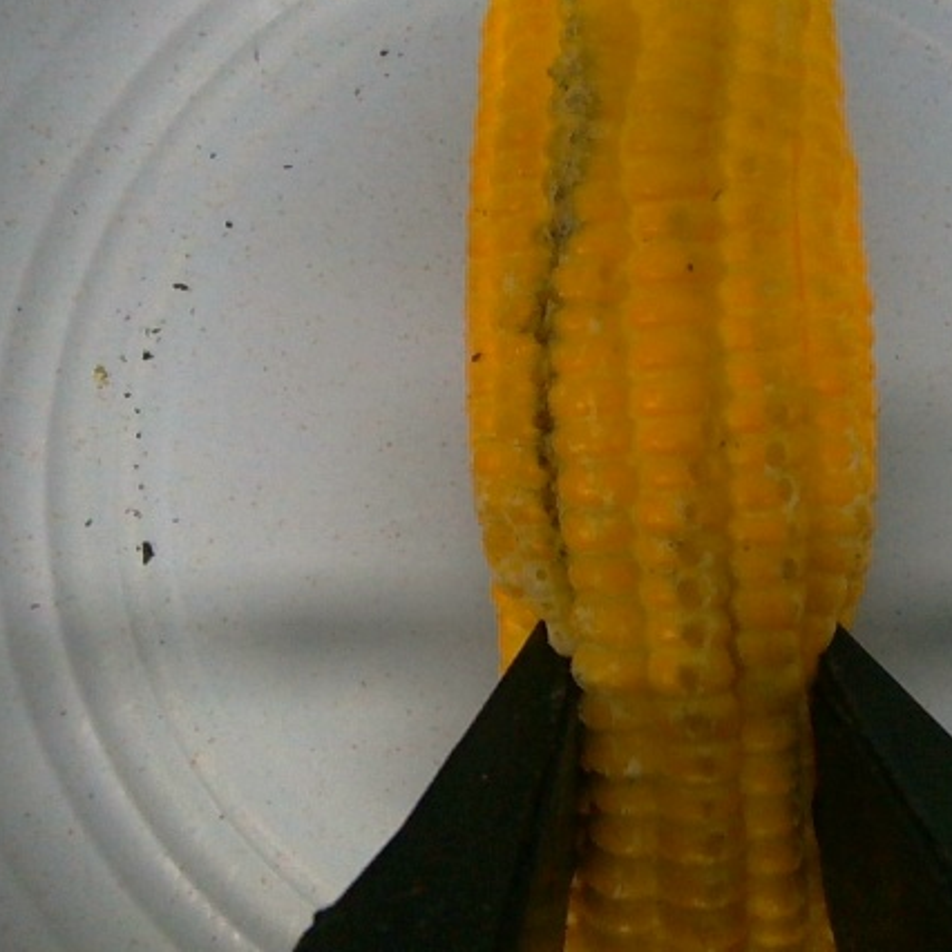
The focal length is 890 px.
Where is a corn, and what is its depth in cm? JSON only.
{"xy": [676, 419], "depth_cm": 7.9}
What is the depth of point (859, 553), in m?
0.09
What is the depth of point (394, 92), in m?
0.13
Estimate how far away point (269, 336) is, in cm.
12.8
